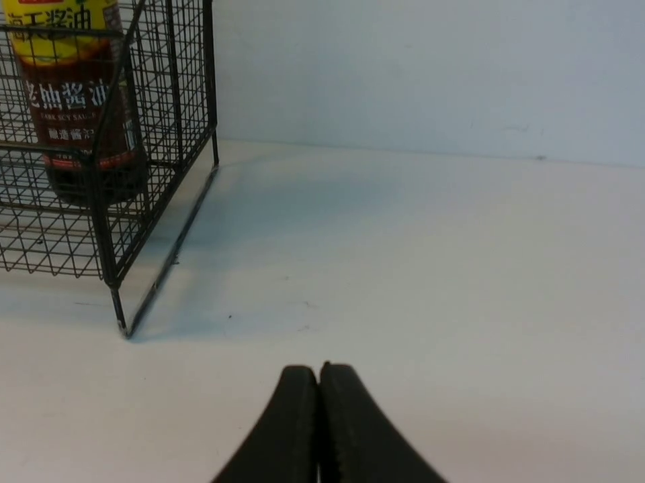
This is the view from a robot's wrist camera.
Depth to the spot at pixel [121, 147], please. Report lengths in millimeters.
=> It's about 374 millimeters away.
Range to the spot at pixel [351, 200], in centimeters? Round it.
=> Looks like 51 centimeters.
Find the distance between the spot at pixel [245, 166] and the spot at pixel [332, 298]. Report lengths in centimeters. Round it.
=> Roughly 20 centimeters.
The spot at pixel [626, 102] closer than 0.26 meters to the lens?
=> Nope.
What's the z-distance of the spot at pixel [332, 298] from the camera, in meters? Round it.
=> It's roughly 0.40 meters from the lens.
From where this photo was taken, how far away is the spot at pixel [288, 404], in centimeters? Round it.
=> I'd estimate 10 centimeters.
